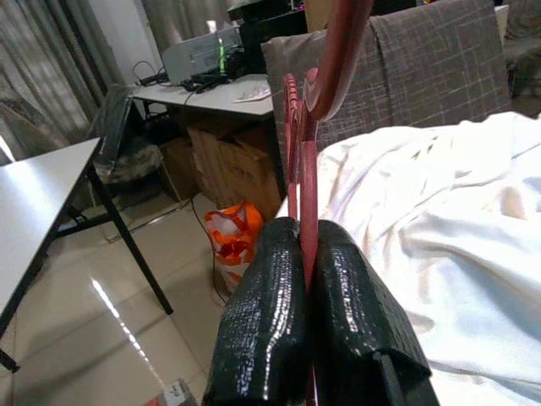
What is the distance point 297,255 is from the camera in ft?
0.240

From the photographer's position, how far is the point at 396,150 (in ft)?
0.950

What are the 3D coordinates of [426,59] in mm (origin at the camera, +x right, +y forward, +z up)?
(237, 516, 213)

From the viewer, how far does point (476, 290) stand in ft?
0.602

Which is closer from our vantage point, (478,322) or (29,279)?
(478,322)

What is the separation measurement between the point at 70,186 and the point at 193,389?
0.631m

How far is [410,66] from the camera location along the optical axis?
518mm

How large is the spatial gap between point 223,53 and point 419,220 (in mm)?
1317

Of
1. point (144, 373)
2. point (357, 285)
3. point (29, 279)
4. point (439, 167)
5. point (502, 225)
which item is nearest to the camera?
point (357, 285)

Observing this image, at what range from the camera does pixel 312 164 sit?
0.085 meters

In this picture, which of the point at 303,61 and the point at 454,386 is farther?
the point at 303,61

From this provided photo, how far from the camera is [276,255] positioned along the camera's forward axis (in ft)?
0.235

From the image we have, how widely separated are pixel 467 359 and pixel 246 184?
1077 mm

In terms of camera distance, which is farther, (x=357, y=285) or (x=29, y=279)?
(x=29, y=279)

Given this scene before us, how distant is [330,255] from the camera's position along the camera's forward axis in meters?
0.072

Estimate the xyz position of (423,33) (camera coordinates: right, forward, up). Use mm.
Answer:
(231, 513, 251)

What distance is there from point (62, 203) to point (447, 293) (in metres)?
0.650

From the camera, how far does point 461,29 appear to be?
50.6cm

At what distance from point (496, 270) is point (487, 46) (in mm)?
467

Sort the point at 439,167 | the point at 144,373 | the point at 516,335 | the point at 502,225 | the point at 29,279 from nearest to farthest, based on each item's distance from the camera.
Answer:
the point at 516,335 → the point at 502,225 → the point at 439,167 → the point at 29,279 → the point at 144,373

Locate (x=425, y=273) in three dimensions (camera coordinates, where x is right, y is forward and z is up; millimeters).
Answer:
(93, 204, -43)

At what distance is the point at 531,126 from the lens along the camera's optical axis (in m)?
0.309

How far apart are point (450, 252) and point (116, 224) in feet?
3.077
